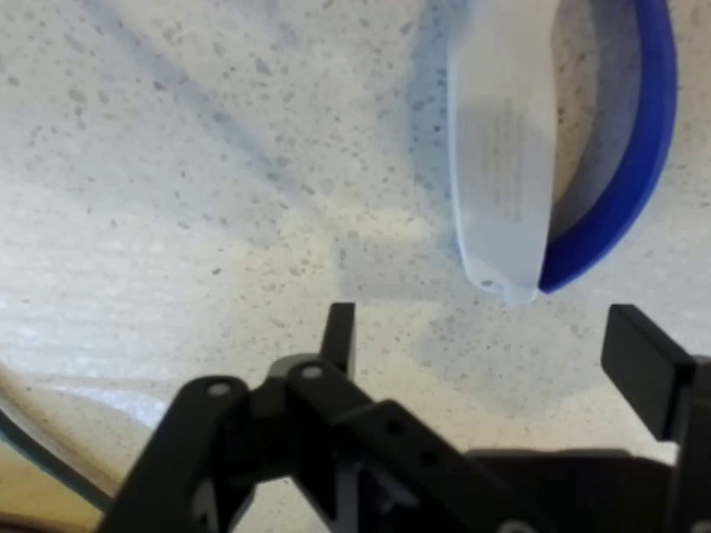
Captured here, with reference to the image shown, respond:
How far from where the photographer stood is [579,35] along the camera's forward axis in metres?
0.147

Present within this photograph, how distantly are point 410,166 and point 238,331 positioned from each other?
11.1cm

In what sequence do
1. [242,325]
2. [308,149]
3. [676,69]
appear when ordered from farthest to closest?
1. [242,325]
2. [308,149]
3. [676,69]

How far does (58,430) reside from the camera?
0.992ft

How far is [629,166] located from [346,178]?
90 millimetres

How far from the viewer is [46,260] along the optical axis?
0.217 m

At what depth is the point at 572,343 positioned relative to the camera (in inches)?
9.13

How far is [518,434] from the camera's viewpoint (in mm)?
283

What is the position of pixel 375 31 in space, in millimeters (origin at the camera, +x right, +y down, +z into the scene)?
(5, -65, 150)

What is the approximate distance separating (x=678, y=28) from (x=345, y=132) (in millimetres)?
97

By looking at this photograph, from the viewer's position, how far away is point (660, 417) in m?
0.130

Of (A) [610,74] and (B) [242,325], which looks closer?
(A) [610,74]

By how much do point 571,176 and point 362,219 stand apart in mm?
72

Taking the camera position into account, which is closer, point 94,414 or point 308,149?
point 308,149

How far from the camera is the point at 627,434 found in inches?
10.98

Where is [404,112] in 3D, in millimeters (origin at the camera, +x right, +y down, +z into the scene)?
(15, -47, 165)

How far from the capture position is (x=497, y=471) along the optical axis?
8.9 centimetres
